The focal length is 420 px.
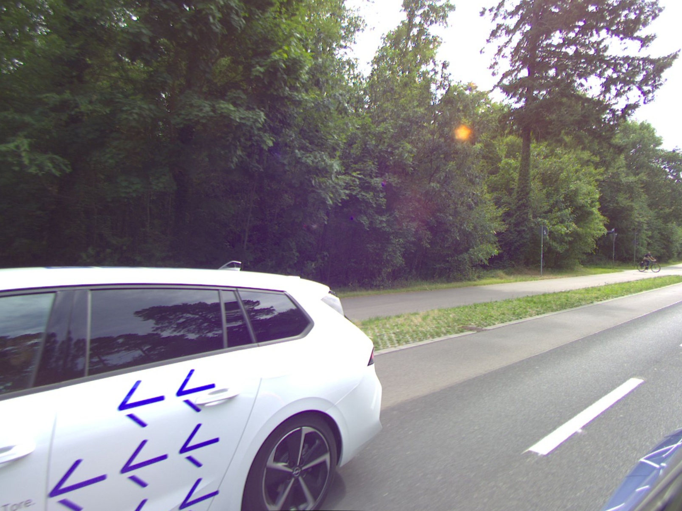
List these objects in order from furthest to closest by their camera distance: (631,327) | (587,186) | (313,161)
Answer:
1. (587,186)
2. (313,161)
3. (631,327)

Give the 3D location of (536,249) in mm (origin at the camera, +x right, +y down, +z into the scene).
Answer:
(14575, -428, 32724)

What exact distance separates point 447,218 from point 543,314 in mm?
7522

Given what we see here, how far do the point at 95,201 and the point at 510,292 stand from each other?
749 inches

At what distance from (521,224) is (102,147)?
26.1 metres

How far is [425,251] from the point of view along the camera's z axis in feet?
71.6

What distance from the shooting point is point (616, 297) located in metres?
15.6

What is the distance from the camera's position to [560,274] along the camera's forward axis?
93.0 feet

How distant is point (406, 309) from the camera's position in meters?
11.0

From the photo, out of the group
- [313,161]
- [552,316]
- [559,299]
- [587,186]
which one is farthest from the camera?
[587,186]

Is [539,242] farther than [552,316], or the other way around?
[539,242]

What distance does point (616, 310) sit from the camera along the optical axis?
39.4 feet

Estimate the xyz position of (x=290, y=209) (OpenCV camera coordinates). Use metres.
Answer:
(-1.53, -1.32, 12.60)

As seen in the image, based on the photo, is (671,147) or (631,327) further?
(671,147)

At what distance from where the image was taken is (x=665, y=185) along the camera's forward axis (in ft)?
196

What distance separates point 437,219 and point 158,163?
11289 mm

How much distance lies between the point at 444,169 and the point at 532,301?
5.63 metres

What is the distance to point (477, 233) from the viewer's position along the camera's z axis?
21555 millimetres

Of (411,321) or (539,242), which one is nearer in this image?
(411,321)

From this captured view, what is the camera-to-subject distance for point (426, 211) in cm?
1786

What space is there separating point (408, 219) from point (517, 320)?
7761 mm

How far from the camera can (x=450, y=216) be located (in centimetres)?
1793

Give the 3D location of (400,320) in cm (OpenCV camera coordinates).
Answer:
(129, 138, 950)
